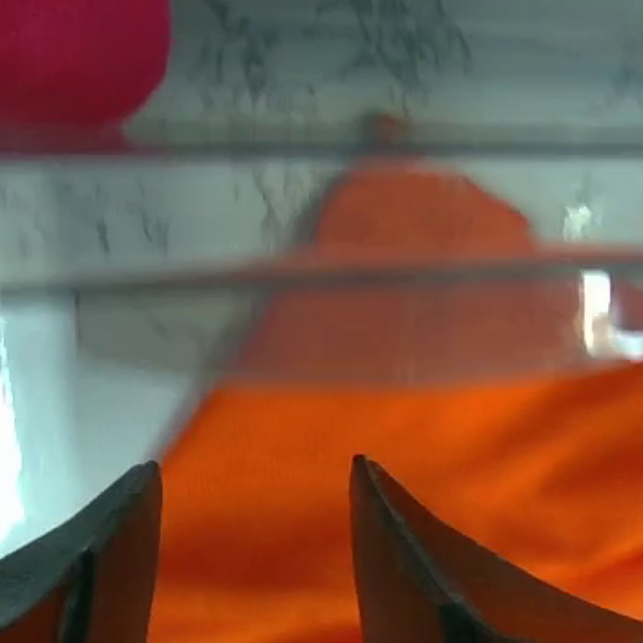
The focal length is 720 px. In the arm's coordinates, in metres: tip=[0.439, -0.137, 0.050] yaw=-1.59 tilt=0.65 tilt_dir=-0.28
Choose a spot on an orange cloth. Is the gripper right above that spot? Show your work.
Orange cloth: at (589, 475)
Spot straight below the gripper: (227, 428)
Error right in the image ≈ 0.106 m
Error up in the image ≈ -0.022 m
Image right, in the arm's axes = (cos(yaw), sin(yaw)) = (cos(-1.59), sin(-1.59)) = (-0.019, -1.000)
Image up, in the arm's axes = (-sin(yaw), cos(yaw)) = (1.000, -0.019)
Move = error right × image right + error up × image up = 0.106 × (-0.019, -1.000) + (-0.022) × (1.000, -0.019) = (-0.024, -0.106) m
Target = tip + move = (0.439, -0.137) + (-0.024, -0.106) = (0.415, -0.243) m
Length of the move = √((-0.024)² + (-0.106)²) = 0.109 m
Lined up (within 0.02 m)? 0.109 ≥ 0.02, so no
